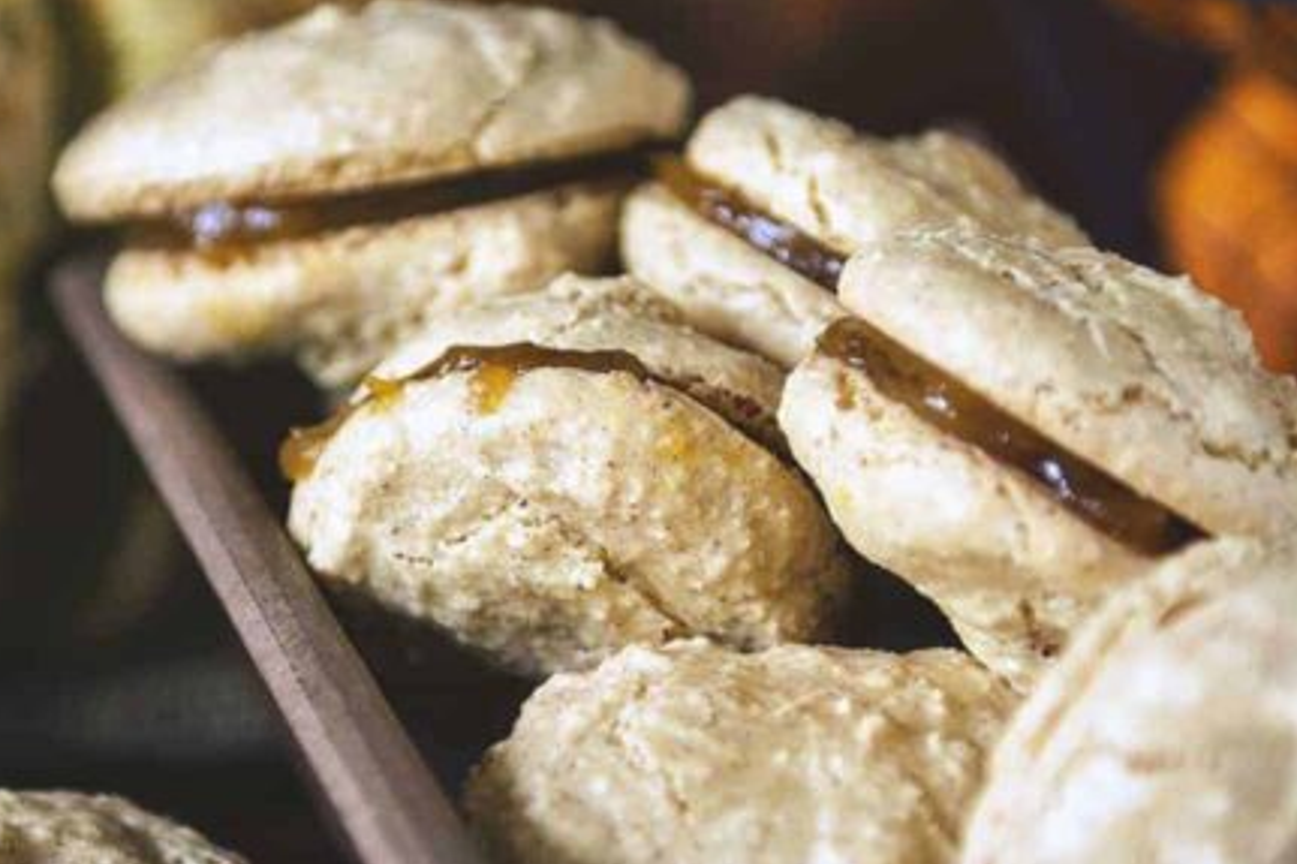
**Question:** What length does the crackled cookie top at x=371, y=106 have? Answer in a sentence.
**Answer:** At its longest, the crackled cookie top at x=371, y=106 measures roughly 5.2cm.

**Question:** What's the physical length of the cookie with orange filling at x=368, y=179? Answer in a sentence.
**Answer:** Measured along its longest side, the cookie with orange filling at x=368, y=179 is about 5.3cm.

**Question:** Please report the distance between the lens and the sandwich cookie at x=1057, y=432. Answer in a sentence.
**Answer:** The camera sees the sandwich cookie at x=1057, y=432 at a depth of 25.9cm.

**Question:** The cookie with orange filling at x=368, y=179 and the sandwich cookie at x=1057, y=432: distance? Answer in a sentence.
**Answer:** The straight-line distance between the cookie with orange filling at x=368, y=179 and the sandwich cookie at x=1057, y=432 is 7.5cm.

